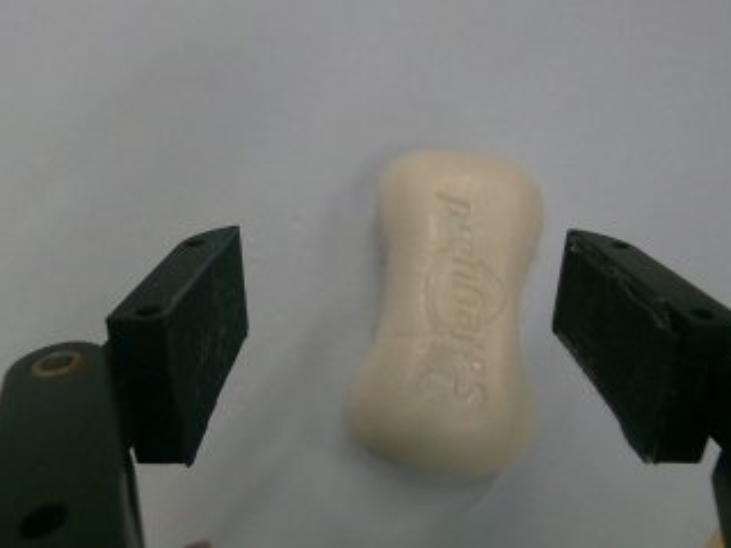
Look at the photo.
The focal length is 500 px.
Checking: how far is the soap from my camera right now? Report lengths in inches. Reply in plain English.
The camera sees the soap at a depth of 5.1 inches.
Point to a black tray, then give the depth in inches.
This image doesn't seem to have a black tray in it.
